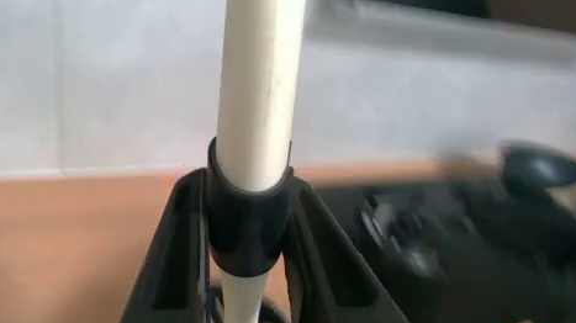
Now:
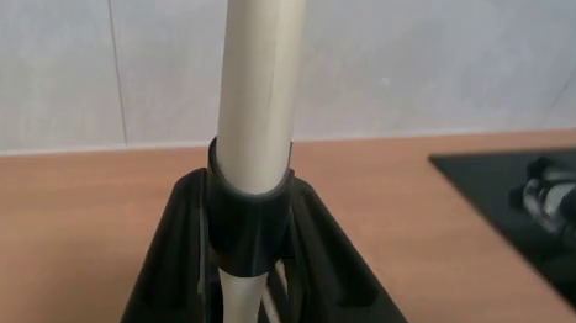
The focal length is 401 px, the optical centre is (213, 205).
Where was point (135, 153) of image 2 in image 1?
[76, 183]
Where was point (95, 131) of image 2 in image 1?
[36, 160]
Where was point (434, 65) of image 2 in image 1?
[317, 115]
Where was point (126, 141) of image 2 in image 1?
[65, 169]
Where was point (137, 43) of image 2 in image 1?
[83, 90]
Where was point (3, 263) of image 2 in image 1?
out of view
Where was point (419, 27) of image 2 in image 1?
[308, 88]
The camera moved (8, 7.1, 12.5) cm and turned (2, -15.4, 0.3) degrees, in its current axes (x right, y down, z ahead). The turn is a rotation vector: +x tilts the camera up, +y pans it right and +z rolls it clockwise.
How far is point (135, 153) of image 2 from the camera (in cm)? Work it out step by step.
Match in image 1: (76, 183)
Lens distortion: small
With the camera's turn undone = (76, 183) rotated by (-2, 15.4, -0.3) degrees = (189, 198)
Parallax in x = 189 - 135 = 54 px
Pixels from centre = 189 - 213 = -24 px
Depth = (focal length * move right - pixels from centre * move ahead) / parallax = (401 * 8 - (-24) * 12.5) / 54 = (3208 - (-300)) / 54 = 3508 / 54 = 65.0 cm
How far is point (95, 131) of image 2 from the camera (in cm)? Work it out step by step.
Match in image 1: (36, 160)
Lens distortion: small
With the camera's turn undone = (36, 160) rotated by (-2, 15.4, -0.3) degrees = (154, 178)
Parallax in x = 154 - 95 = 59 px
Pixels from centre = 154 - 213 = -59 px
Depth = (focal length * move right - pixels from centre * move ahead) / parallax = (401 * 8 - (-59) * 12.5) / 59 = (3208 - (-737.5)) / 59 = 3945.5 / 59 = 66.9 cm
